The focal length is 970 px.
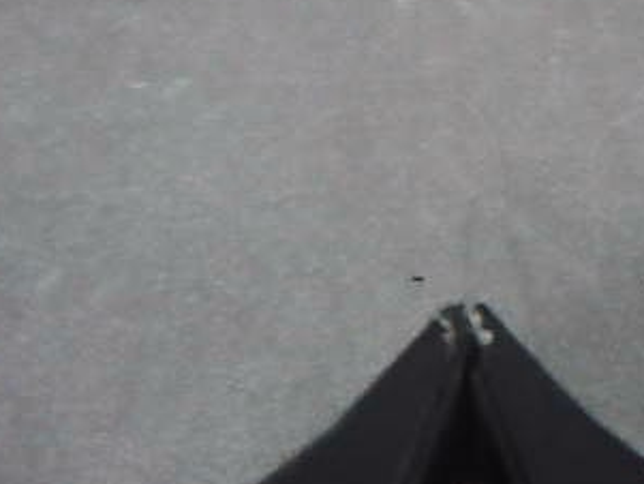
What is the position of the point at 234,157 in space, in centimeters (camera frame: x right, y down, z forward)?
(-3.3, -3.2, 37.6)

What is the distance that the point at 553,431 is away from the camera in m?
0.094

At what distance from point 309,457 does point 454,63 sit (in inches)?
13.41

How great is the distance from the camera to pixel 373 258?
1.067 ft

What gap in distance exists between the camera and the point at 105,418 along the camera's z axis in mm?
288

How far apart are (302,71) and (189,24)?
72mm

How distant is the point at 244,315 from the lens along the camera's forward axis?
0.312 m

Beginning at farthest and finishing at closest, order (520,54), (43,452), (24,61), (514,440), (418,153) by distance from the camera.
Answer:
(24,61) → (520,54) → (418,153) → (43,452) → (514,440)

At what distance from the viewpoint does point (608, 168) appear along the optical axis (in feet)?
1.147

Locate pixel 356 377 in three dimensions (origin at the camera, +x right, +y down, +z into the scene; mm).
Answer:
(10, 39, 288)

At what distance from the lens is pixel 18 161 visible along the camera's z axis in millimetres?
385

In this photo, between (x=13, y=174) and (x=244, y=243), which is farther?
(x=13, y=174)

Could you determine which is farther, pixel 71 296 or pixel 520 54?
pixel 520 54

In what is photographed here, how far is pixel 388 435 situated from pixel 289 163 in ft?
0.912

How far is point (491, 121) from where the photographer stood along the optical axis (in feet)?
1.241

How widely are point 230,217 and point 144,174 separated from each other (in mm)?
44

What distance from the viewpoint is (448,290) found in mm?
310

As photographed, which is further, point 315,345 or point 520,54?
point 520,54

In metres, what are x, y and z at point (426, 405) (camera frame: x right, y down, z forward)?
(0.011, 0.017, 0.102)

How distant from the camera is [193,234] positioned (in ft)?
1.128

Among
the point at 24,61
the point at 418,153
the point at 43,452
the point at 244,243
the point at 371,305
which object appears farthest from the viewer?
the point at 24,61

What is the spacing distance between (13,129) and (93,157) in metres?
0.041

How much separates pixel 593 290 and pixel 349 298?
0.254 feet
